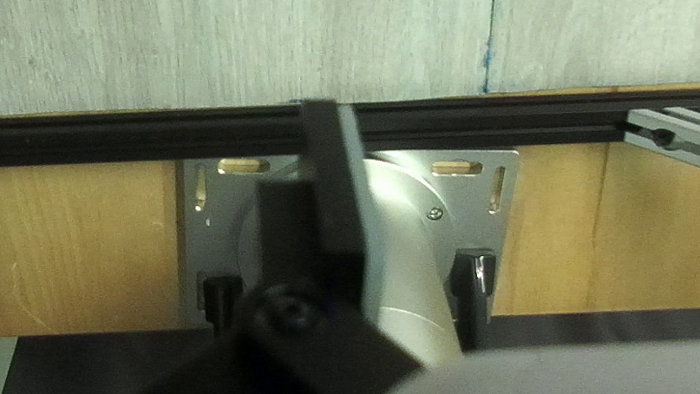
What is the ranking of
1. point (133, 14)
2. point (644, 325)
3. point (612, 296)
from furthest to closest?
point (644, 325) > point (612, 296) > point (133, 14)

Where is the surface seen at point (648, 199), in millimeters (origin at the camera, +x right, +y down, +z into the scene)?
(168, 0, 560)

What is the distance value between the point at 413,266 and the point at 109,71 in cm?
18.8

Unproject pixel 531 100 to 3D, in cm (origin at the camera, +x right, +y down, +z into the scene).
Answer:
(9.5, -5.2, 51.4)

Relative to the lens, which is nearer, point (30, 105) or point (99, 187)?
point (30, 105)

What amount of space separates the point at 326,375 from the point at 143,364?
78.8 centimetres

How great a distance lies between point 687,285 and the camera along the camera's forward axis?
0.599m

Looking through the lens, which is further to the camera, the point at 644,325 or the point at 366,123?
the point at 644,325

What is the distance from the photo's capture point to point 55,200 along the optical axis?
525mm

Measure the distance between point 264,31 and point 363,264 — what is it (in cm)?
38.3

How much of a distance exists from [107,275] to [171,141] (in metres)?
0.110

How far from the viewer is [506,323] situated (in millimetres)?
626

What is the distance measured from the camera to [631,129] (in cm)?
51.1

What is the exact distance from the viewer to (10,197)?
20.54 inches

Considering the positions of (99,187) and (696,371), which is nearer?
(696,371)

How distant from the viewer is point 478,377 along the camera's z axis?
8.3 centimetres

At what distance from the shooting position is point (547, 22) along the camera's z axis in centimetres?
49.4

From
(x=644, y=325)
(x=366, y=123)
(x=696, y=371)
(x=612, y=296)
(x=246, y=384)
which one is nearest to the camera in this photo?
(x=696, y=371)

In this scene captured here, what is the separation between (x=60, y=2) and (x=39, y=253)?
0.531ft

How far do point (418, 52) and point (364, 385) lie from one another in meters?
0.409

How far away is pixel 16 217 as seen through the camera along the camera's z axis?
529 mm

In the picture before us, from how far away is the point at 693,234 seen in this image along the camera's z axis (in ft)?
1.893

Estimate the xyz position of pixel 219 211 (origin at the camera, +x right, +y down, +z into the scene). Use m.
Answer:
(-0.075, 0.008, 0.533)
